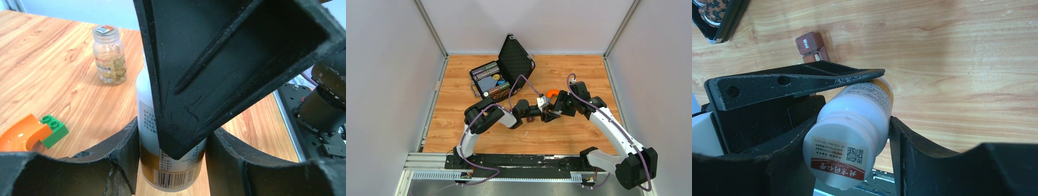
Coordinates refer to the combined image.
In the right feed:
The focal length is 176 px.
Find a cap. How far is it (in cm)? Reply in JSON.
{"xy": [841, 157], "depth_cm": 8.9}
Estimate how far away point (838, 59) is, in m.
0.29
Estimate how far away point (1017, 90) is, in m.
0.20
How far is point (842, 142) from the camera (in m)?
0.09
